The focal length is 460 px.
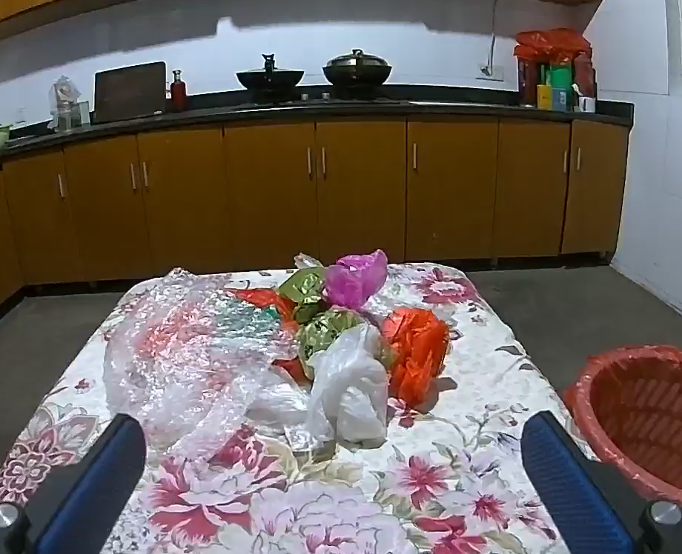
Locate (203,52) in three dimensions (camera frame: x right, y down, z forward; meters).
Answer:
(-0.714, -1.181, 2.107)

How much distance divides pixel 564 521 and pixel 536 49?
2.56 m

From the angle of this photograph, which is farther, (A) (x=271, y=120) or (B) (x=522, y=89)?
(B) (x=522, y=89)

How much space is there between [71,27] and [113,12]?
0.27 m

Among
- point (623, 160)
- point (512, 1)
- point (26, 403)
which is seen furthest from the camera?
point (512, 1)

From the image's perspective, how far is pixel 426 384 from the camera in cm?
42.1

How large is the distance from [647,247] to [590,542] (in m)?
2.27

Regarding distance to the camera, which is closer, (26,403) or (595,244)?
(26,403)

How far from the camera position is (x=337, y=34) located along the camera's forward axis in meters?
2.14

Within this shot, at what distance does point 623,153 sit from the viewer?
6.266ft

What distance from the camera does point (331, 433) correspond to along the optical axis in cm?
37.5

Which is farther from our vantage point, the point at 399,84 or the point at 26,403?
the point at 399,84

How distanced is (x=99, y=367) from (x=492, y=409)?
0.45 meters

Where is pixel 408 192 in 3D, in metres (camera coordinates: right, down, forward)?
(0.287, -0.365, 1.920)

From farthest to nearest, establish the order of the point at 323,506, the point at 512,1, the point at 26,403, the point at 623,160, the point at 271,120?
1. the point at 512,1
2. the point at 623,160
3. the point at 271,120
4. the point at 26,403
5. the point at 323,506

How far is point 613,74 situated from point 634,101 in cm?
23.8

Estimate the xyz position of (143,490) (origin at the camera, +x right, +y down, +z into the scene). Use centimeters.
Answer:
(-16.1, 17.3, 31.6)

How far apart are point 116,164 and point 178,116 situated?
0.35m

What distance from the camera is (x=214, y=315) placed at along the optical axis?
18.32 inches

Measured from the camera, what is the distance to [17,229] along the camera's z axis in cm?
179.1

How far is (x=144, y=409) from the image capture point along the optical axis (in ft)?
1.26

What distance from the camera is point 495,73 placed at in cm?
226.3

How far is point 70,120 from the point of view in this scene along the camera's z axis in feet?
6.49
